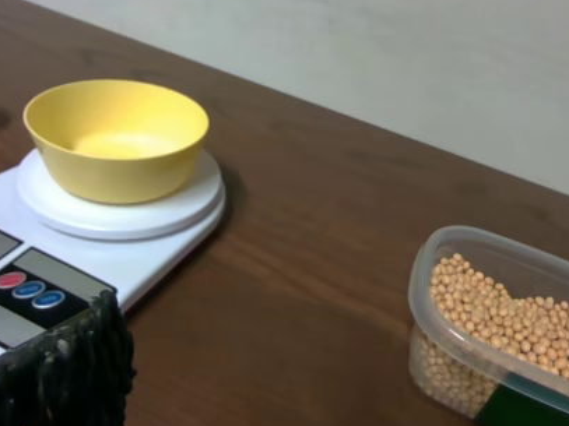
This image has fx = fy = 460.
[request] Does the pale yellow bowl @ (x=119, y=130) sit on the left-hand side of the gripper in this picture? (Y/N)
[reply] Y.
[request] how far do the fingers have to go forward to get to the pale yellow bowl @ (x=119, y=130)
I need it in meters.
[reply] Approx. 0.267 m.
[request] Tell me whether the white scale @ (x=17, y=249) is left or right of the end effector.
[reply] Left.
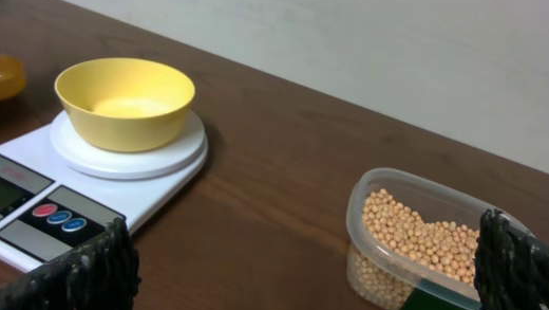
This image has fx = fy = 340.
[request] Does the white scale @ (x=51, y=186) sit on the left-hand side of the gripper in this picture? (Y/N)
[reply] Y.
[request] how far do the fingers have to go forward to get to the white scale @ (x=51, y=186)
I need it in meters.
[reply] Approx. 0.163 m.
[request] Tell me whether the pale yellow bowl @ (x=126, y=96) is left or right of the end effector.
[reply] Left.
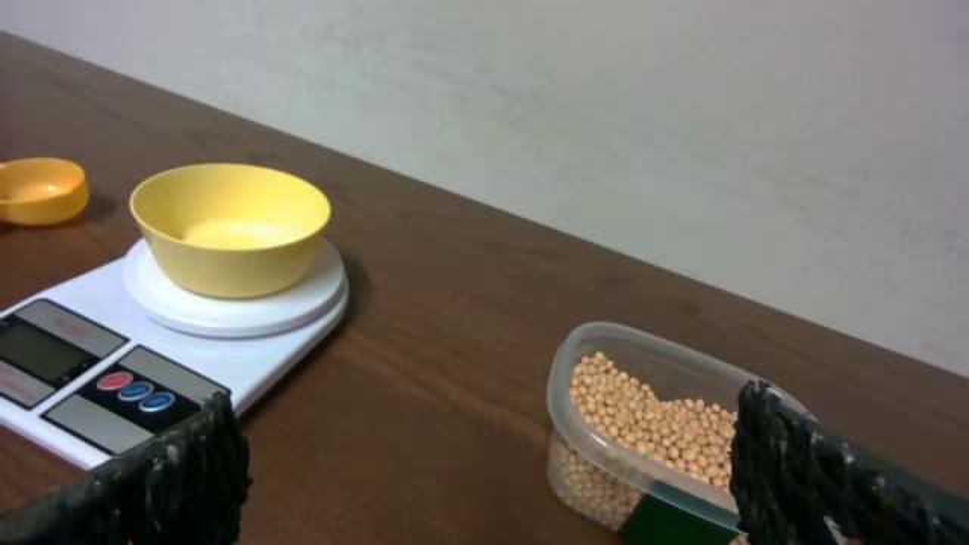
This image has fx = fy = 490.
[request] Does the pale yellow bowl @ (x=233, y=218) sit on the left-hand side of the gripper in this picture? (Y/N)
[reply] Y.
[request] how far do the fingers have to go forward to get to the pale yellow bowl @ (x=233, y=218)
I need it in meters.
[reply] Approx. 0.267 m.
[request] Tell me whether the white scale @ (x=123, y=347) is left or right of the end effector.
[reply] Left.
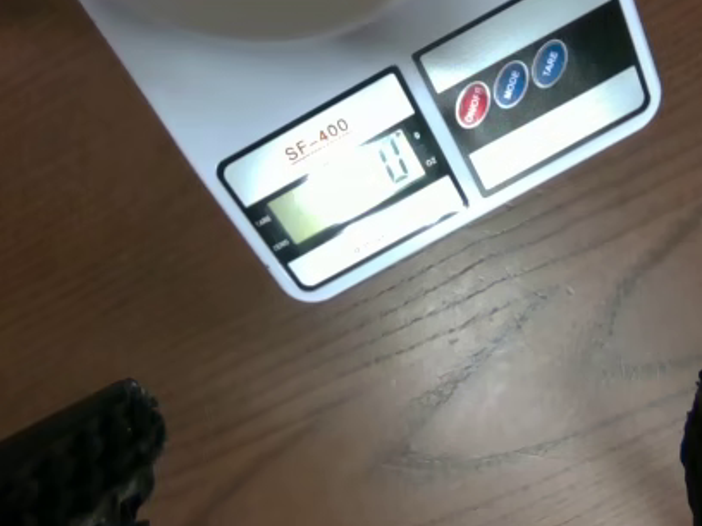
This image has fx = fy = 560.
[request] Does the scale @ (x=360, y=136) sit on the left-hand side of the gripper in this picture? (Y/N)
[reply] Y.
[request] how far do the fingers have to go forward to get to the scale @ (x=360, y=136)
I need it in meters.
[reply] Approx. 0.106 m.
